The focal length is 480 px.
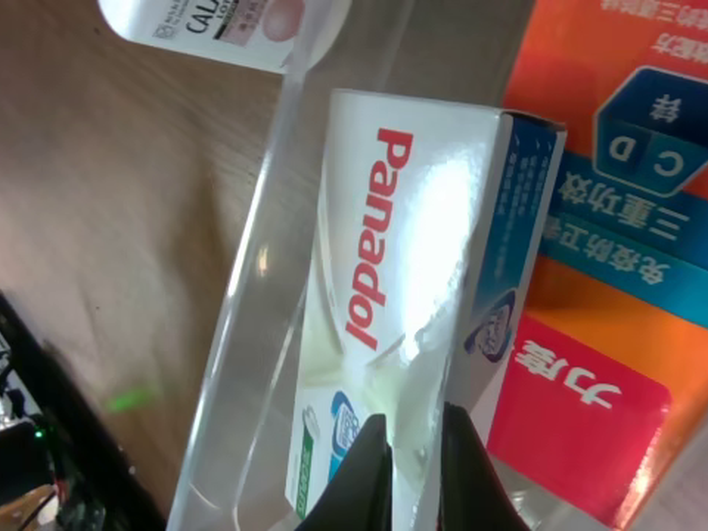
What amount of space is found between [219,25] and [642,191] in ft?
0.531

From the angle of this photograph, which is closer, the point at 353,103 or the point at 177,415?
the point at 353,103

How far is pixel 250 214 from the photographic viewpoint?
0.293 m

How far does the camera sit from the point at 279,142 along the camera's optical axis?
268 mm

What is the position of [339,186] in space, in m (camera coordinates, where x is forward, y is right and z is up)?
(0.099, -0.003, 0.016)

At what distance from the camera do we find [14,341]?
0.527 m

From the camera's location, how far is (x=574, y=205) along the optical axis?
0.323ft

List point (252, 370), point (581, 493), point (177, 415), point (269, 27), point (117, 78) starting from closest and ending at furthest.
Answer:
1. point (581, 493)
2. point (269, 27)
3. point (252, 370)
4. point (117, 78)
5. point (177, 415)

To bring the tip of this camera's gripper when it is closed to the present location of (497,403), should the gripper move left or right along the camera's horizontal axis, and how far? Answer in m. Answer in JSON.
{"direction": "right", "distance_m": 0.028}

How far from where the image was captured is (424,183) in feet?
0.279

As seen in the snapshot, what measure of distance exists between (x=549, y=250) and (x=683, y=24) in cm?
4.9

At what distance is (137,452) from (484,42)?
1.406 ft

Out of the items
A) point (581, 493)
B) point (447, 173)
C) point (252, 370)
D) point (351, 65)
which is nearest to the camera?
point (447, 173)

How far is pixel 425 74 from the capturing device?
0.207 meters

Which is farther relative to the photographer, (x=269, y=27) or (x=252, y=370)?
(x=252, y=370)

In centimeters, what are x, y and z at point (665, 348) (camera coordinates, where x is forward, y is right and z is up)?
(9.3, 6.4, -1.7)

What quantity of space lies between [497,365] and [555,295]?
20 mm

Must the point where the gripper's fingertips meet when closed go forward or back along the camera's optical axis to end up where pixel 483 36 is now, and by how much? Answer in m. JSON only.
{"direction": "forward", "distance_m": 0.094}

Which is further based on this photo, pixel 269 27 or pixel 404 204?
pixel 269 27

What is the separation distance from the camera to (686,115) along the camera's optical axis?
0.276 ft

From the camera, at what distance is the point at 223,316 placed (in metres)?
0.321

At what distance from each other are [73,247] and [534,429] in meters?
0.441

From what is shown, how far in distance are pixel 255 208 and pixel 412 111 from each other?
215 mm

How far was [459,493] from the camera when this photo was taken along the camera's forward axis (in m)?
0.063

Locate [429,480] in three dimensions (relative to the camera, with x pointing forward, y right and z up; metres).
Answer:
(0.095, 0.015, -0.043)

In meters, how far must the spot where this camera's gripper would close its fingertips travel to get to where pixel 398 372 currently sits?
0.013

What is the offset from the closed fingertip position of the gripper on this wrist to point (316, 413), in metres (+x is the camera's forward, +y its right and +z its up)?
(0.021, -0.017, -0.001)
